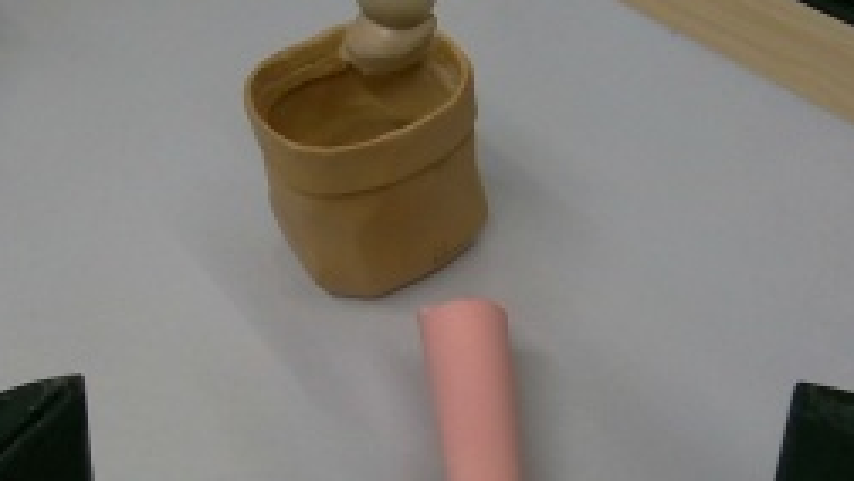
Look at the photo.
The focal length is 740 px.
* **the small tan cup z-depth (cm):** 23.3
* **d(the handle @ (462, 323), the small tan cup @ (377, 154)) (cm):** 6.0
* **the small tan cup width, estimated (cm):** 7.1
